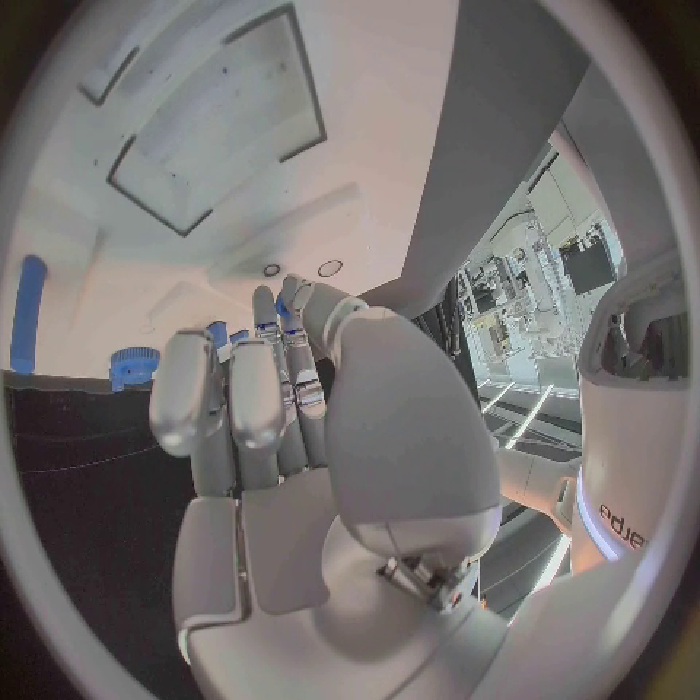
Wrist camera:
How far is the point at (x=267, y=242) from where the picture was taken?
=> 11.3 centimetres
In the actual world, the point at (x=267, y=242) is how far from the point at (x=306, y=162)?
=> 5.1 centimetres
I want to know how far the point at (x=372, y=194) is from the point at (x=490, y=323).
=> 313.6 centimetres
